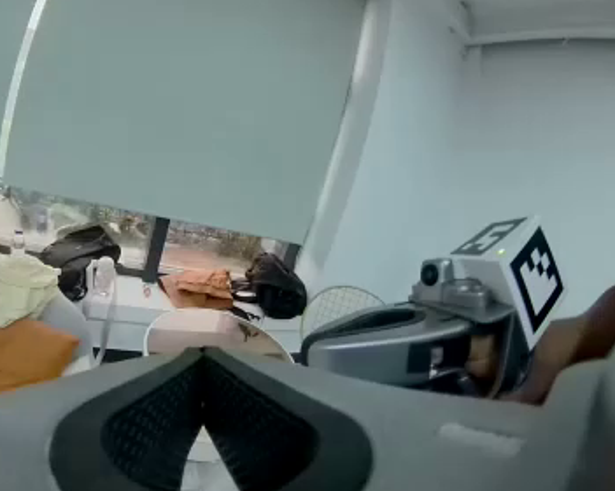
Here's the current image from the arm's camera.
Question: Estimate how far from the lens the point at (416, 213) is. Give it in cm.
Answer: 129.9cm

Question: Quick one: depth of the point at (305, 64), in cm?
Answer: 136.3cm

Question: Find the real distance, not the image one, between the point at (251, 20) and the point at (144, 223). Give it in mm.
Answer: 1280mm

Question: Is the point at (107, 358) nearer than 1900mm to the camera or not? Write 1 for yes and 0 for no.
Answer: 1

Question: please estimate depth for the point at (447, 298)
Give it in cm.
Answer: 21.1cm

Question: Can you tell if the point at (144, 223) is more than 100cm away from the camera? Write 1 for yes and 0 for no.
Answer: 1

